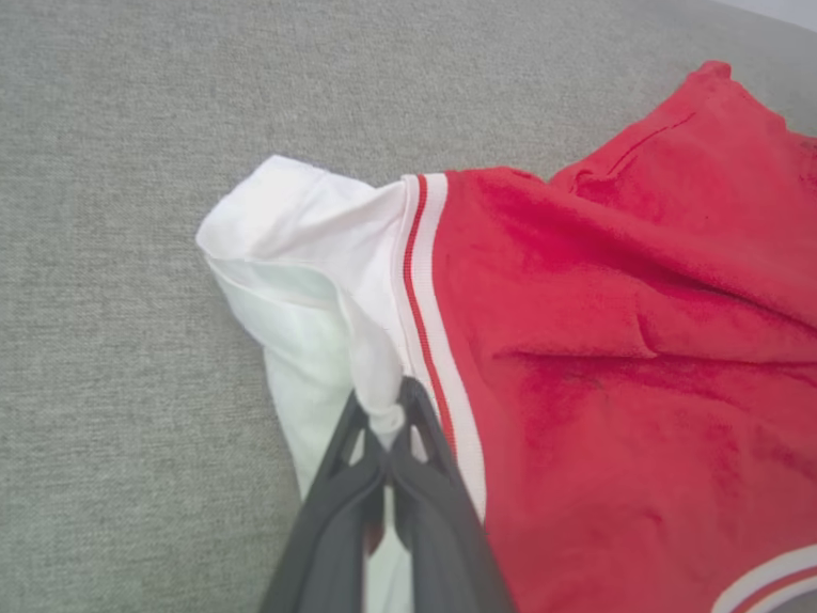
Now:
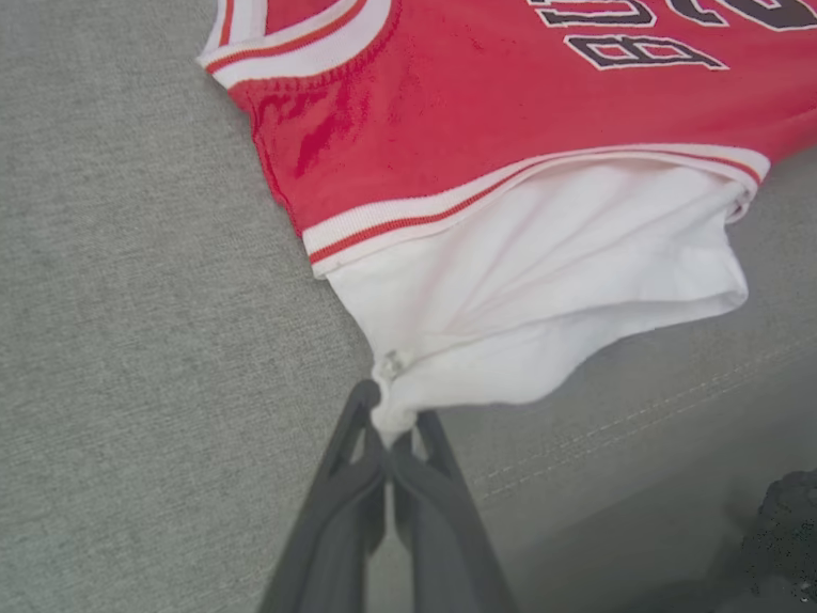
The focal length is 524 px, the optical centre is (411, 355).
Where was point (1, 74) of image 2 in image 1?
out of view
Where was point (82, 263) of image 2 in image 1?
out of view
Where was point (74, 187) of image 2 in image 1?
out of view
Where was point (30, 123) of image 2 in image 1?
out of view
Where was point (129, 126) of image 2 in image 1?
out of view
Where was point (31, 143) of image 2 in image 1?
out of view
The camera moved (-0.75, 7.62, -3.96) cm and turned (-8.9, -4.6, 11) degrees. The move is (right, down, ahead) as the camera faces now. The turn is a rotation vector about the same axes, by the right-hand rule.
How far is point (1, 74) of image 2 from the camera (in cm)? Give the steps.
In image 1: out of view, so can't triangulate
Estimated depth ≈ 19.5 cm
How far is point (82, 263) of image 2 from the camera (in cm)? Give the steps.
In image 1: out of view, so can't triangulate
Estimated depth ≈ 17.9 cm
